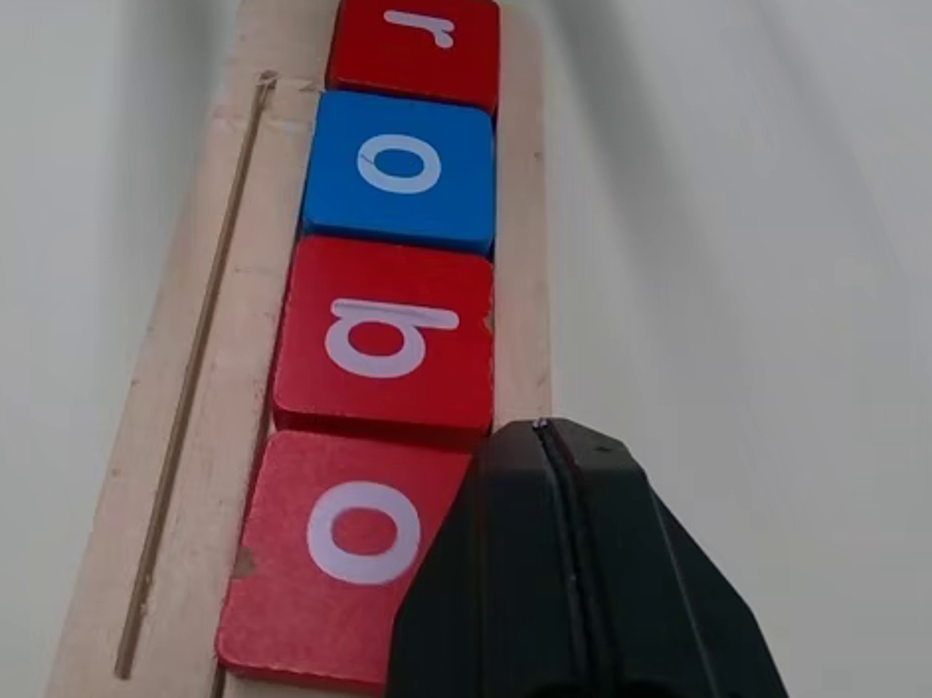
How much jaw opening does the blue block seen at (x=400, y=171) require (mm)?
31mm
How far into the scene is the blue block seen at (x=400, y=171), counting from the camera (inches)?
5in
